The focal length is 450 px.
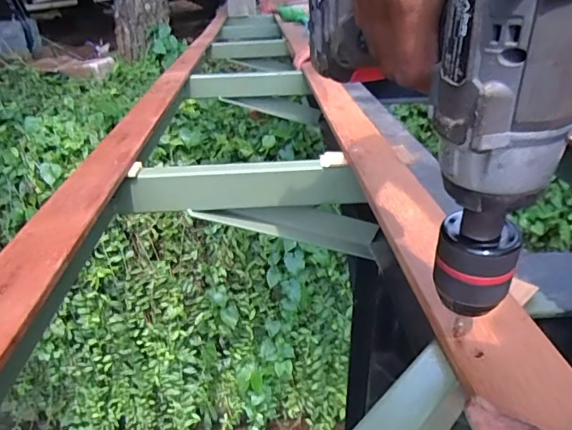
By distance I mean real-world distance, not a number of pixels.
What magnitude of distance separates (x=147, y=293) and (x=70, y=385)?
80.4 centimetres

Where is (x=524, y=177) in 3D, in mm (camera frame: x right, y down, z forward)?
(108, -17, 212)

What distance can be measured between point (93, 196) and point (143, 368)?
2.196 meters

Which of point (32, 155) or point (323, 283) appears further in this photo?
point (323, 283)

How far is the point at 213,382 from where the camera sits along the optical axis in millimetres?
2567

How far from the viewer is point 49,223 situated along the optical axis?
1.467ft

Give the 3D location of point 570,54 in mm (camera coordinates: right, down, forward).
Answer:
(110, -62, 181)

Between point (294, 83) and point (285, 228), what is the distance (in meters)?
0.636

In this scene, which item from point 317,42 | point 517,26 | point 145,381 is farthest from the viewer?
point 145,381

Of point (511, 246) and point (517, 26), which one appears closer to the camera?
point (517, 26)

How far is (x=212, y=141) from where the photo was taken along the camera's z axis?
2024mm

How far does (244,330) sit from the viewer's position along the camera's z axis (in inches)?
97.00

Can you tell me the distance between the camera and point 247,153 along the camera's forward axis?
200.6cm

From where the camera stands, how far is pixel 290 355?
8.066 ft

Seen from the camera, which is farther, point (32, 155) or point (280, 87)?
point (32, 155)

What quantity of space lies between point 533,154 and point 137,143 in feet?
1.903

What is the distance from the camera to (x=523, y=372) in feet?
0.909

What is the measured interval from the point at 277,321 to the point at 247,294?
214 mm

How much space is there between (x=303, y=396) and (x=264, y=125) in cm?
168.0

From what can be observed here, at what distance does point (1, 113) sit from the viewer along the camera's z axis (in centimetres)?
194.1

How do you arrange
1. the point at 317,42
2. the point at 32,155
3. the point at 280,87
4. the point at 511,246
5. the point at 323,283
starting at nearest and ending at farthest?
the point at 511,246 → the point at 317,42 → the point at 280,87 → the point at 32,155 → the point at 323,283

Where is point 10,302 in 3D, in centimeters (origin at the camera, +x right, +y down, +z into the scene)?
(-21.5, 6.8, 33.9)

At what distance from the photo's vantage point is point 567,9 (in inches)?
6.77
